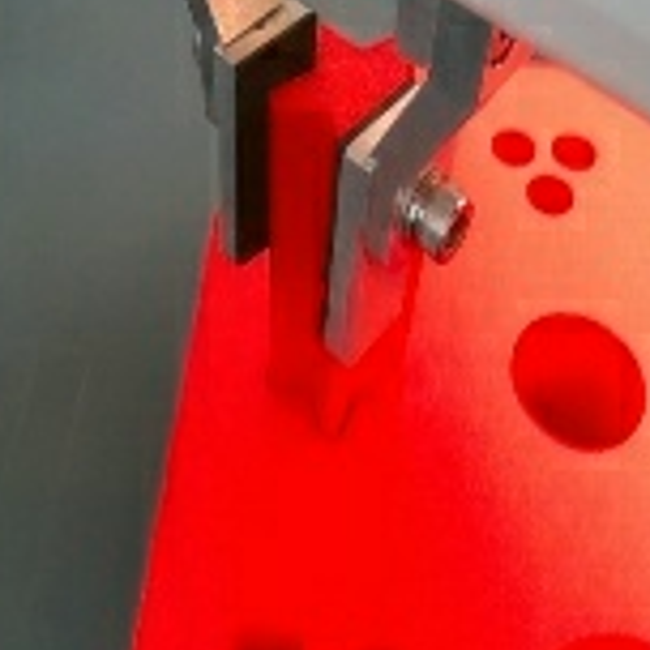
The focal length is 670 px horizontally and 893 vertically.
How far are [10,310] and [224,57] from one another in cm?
17.2

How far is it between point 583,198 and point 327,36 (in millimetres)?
112

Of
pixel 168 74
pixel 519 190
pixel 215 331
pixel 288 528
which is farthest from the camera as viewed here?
pixel 168 74

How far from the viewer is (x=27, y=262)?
0.896 feet

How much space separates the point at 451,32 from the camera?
0.105 metres

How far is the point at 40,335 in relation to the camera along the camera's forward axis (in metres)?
0.254

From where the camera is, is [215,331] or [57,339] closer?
[215,331]

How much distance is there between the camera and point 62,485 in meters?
0.221

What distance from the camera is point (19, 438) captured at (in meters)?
0.230

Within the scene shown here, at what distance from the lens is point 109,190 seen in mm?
296

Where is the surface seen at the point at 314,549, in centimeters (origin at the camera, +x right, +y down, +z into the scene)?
(-0.3, 4.0, 15.8)

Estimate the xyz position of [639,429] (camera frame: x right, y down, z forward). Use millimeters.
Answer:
(81, 21, 180)

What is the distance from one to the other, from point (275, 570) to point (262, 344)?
0.053 metres

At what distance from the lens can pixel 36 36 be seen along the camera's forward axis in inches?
14.04

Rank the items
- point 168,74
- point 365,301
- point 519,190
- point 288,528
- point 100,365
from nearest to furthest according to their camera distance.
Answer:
point 365,301, point 288,528, point 519,190, point 100,365, point 168,74

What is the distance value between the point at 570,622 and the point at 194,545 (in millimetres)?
88

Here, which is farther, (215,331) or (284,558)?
(215,331)

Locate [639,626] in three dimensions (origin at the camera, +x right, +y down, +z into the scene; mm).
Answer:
(70, 51, 152)

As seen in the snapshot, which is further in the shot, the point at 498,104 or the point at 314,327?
the point at 498,104

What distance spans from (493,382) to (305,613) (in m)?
0.072

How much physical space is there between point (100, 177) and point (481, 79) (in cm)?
23.3

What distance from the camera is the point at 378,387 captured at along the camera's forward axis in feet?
0.596

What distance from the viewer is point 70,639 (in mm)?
194
